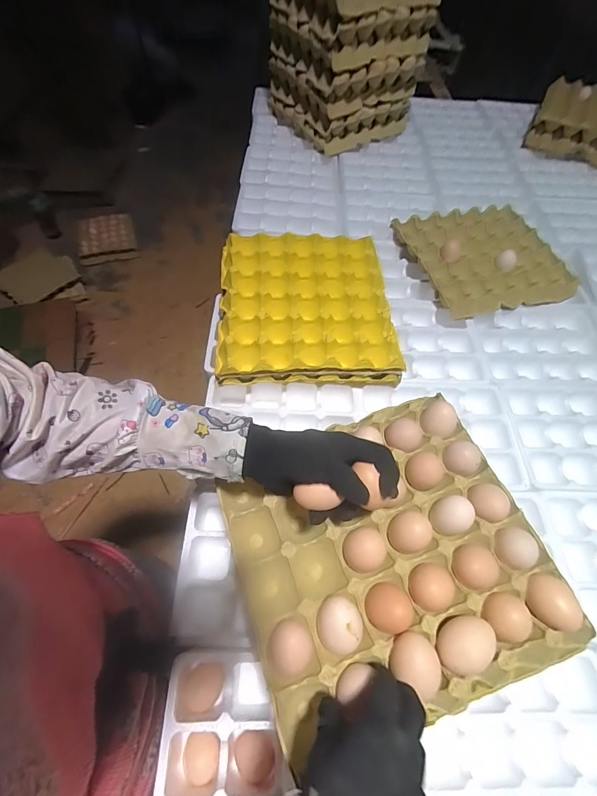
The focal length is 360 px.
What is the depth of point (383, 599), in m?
0.34
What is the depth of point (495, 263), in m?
0.74
